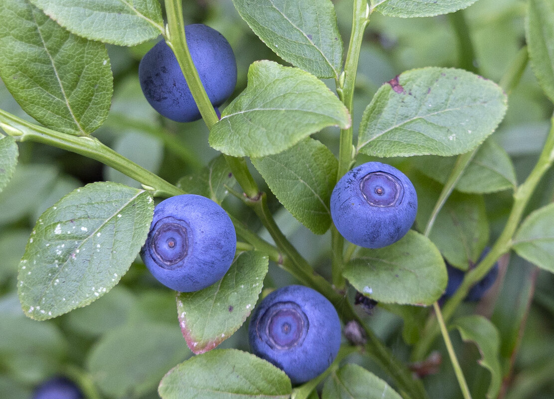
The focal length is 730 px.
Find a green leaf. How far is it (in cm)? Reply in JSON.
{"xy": [430, 113], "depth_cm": 7.2}
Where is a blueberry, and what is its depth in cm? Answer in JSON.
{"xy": [295, 332], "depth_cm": 7.1}
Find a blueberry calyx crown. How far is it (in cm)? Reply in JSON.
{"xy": [283, 326], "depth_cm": 7.1}
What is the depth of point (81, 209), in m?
0.07
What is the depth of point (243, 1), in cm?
6.9
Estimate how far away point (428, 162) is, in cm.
8.6
